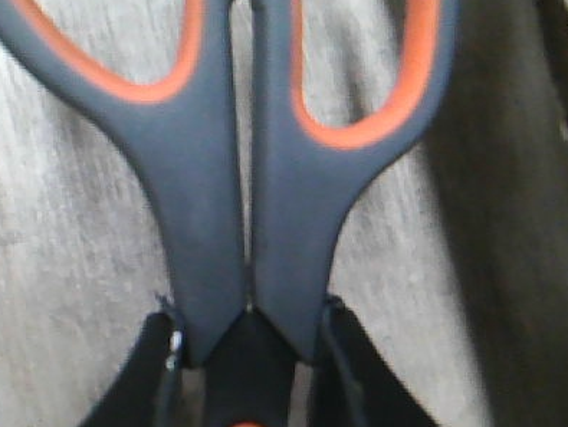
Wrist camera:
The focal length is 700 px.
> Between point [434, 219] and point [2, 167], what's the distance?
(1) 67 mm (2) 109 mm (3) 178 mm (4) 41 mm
2
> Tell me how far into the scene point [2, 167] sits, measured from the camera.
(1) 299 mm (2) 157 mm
2
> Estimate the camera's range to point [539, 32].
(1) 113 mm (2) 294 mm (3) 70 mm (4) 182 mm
1
